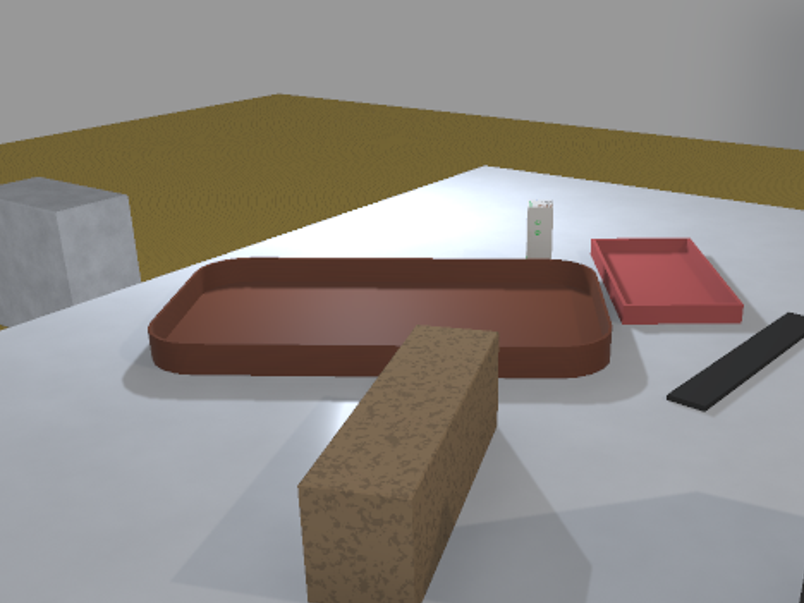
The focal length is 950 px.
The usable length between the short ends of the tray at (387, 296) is 0.310 m.
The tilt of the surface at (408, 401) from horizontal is 0°.
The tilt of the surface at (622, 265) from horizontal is 1°.
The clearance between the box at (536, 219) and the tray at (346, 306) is 0.019 m.
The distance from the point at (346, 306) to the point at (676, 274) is 0.278 m.
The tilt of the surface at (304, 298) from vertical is 90°.
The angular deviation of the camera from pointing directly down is 70°.
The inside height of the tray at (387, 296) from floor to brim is 0.020 m.
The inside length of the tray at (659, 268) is 0.165 m.
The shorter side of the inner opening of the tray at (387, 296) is 0.179 m.
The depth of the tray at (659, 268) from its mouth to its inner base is 0.012 m.
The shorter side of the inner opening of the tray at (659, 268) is 0.082 m.
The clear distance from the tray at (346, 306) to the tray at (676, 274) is 0.013 m.
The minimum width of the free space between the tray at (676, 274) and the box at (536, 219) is 0.040 m.
